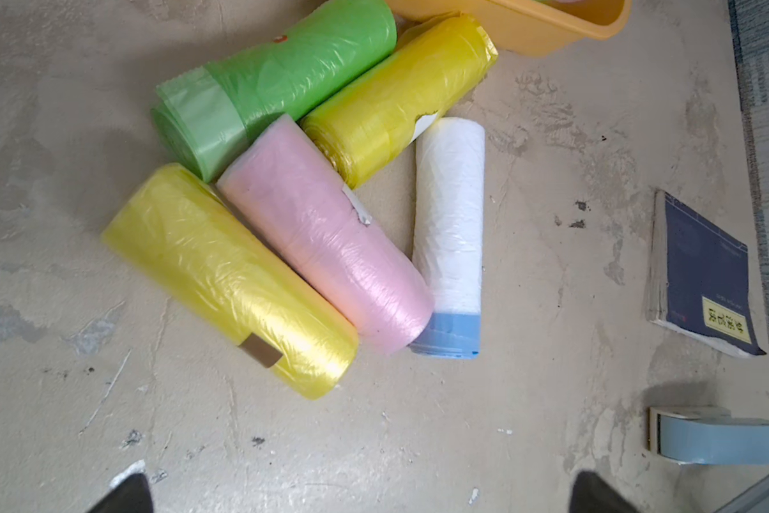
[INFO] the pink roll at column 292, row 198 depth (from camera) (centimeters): 21.2
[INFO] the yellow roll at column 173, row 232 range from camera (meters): 0.189
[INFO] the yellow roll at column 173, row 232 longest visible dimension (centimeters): 12.5
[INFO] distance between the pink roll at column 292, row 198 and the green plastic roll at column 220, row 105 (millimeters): 54
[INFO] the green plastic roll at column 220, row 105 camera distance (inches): 8.1
